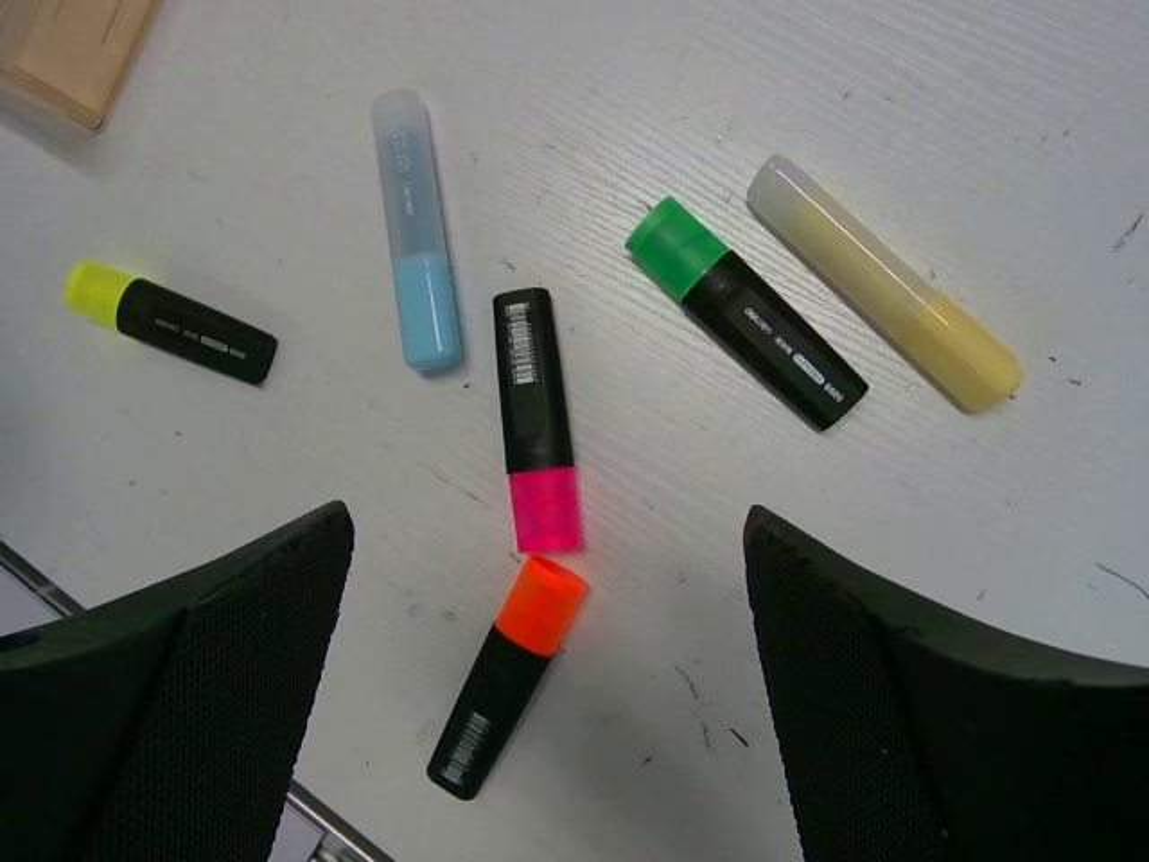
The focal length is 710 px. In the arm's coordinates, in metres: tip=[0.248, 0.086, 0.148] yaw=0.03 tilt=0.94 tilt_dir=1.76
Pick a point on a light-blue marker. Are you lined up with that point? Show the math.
Light-blue marker: pixel (421, 268)
Spot straight below the gripper: (632, 494)
Gap right in the image ≈ -0.085 m
Gap up in the image ≈ 0.092 m
Image right, in the arm's axes = (cos(yaw), sin(yaw)) = (cos(0.03), sin(0.03)) = (1.000, 0.030)
Image up, in the arm's axes = (-sin(yaw), cos(yaw)) = (-0.030, 1.000)
Move = gap right · image right + gap up · image up = -0.085 · (1.000, 0.030) + 0.092 · (-0.030, 1.000) = (-0.088, 0.089) m
New position = tip + move = (0.248, 0.086) + (-0.088, 0.089) = (0.160, 0.175) m
Length of the move = √((-0.088)² + 0.089²) = 0.125 m
Lined up (within 0.02 m)? 0.125 ≥ 0.02, so no
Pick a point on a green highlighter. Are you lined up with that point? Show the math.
Green highlighter: pixel (692, 264)
Spot straight below the gripper: (632, 494)
Gap right in the image ≈ 0.025 m
Gap up in the image ≈ 0.087 m
Image right, in the arm's axes = (cos(yaw), sin(yaw)) = (cos(0.03), sin(0.03)) = (1.000, 0.030)
Image up, in the arm's axes = (-sin(yaw), cos(yaw)) = (-0.030, 1.000)
Move = gap right · image right + gap up · image up = 0.025 · (1.000, 0.030) + 0.087 · (-0.030, 1.000) = (0.022, 0.088) m
New position = tip + move = (0.248, 0.086) + (0.022, 0.088) = (0.270, 0.174) m
Length of the move = √(0.022² + 0.088²) = 0.091 m
Lined up (within 0.02 m)? 0.091 ≥ 0.02, so no
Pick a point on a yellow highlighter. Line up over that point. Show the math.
Yellow highlighter: pixel (952, 349)
Spot straight below the gripper: (632, 494)
Gap right in the image ≈ 0.115 m
Gap up in the image ≈ 0.054 m
Image right, in the arm's axes = (cos(yaw), sin(yaw)) = (cos(0.03), sin(0.03)) = (1.000, 0.030)
Image up, in the arm's axes = (-sin(yaw), cos(yaw)) = (-0.030, 1.000)
Move = gap right · image right + gap up · image up = 0.115 · (1.000, 0.030) + 0.054 · (-0.030, 1.000) = (0.113, 0.057) m
New position = tip + move = (0.248, 0.086) + (0.113, 0.057) = (0.361, 0.143) m
Length of the move = √(0.113² + 0.057²) = 0.127 m
Lined up before moving (within 0.02 m)? 0.127 ≥ 0.02, so no
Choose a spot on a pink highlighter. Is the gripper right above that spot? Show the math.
Pink highlighter: pixel (532, 395)
Spot straight below the gripper: (632, 494)
Gap right in the image ≈ -0.038 m
Gap up in the image ≈ 0.039 m
Image right, in the arm's axes = (cos(yaw), sin(yaw)) = (cos(0.03), sin(0.03)) = (1.000, 0.030)
Image up, in the arm's axes = (-sin(yaw), cos(yaw)) = (-0.030, 1.000)
Move = gap right · image right + gap up · image up = -0.038 · (1.000, 0.030) + 0.039 · (-0.030, 1.000) = (-0.039, 0.038) m
New position = tip + move = (0.248, 0.086) + (-0.039, 0.038) = (0.209, 0.124) m
Length of the move = √((-0.039)² + 0.038²) = 0.054 m
Lined up (within 0.02 m)? 0.054 ≥ 0.02, so no
